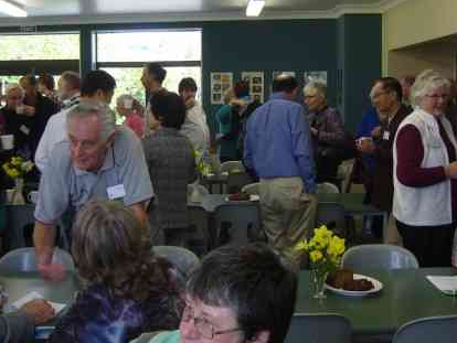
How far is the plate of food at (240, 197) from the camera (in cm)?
558.2
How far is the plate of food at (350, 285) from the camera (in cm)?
304.5
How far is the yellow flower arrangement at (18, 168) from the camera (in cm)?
543.9
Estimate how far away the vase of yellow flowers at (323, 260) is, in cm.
298.2
